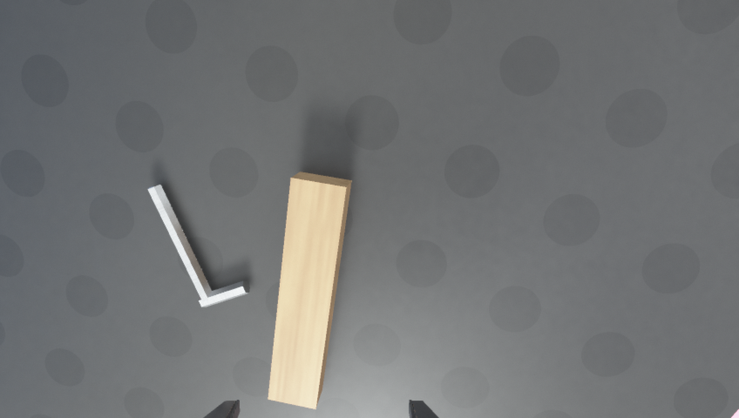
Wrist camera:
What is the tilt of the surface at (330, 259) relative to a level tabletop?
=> 1°
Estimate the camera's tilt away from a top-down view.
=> 16°
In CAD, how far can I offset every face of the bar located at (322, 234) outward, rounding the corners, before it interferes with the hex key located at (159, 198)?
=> 1.8 centimetres
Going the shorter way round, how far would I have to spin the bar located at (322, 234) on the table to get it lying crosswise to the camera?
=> 82°
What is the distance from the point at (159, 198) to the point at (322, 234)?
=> 8.0 centimetres
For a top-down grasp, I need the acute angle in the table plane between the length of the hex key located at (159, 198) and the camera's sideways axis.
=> 69°
